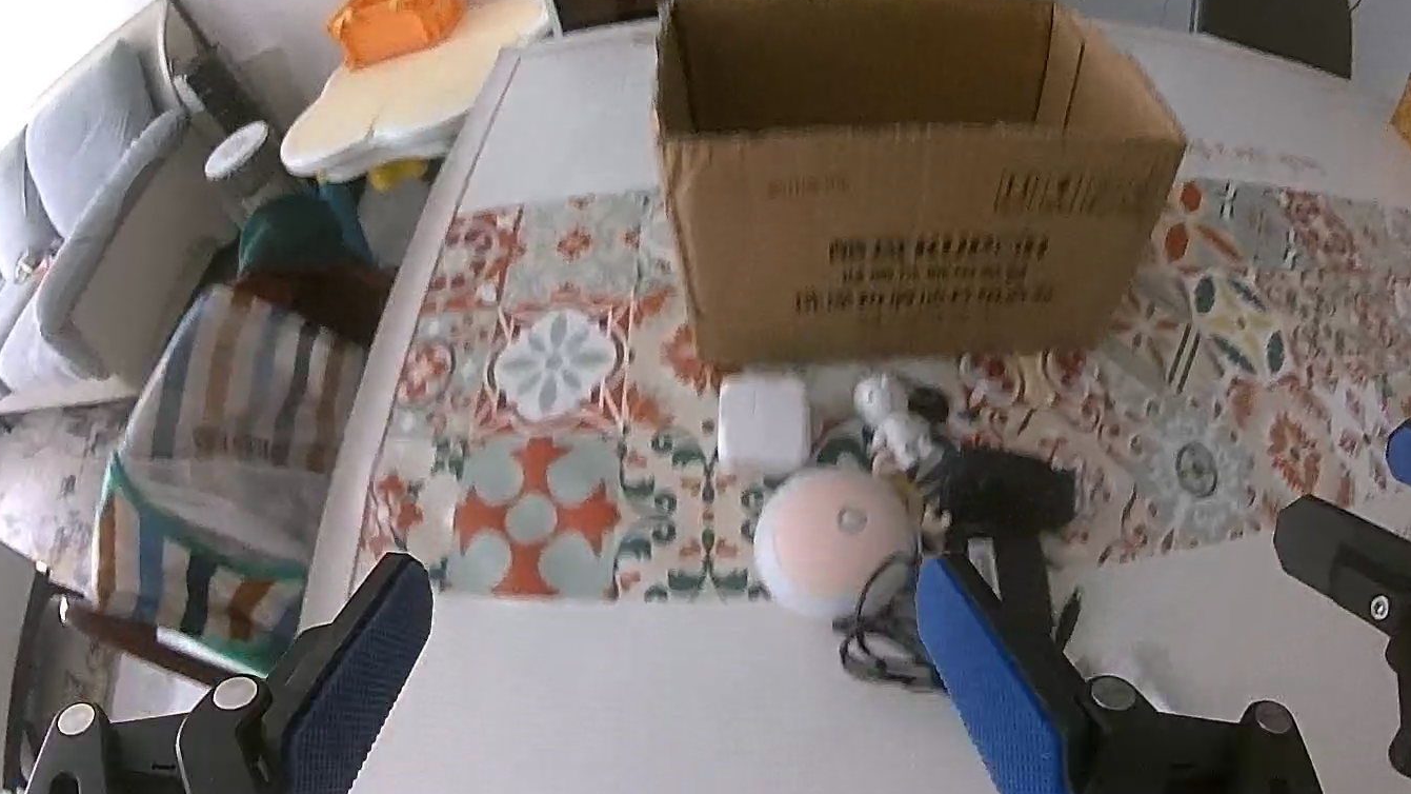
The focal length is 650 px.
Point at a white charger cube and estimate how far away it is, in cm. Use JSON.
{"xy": [760, 419], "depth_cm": 30.2}
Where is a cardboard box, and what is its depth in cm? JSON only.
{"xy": [893, 167], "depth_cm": 22.7}
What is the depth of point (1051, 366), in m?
0.32
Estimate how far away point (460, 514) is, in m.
0.33
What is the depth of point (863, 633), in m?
0.23
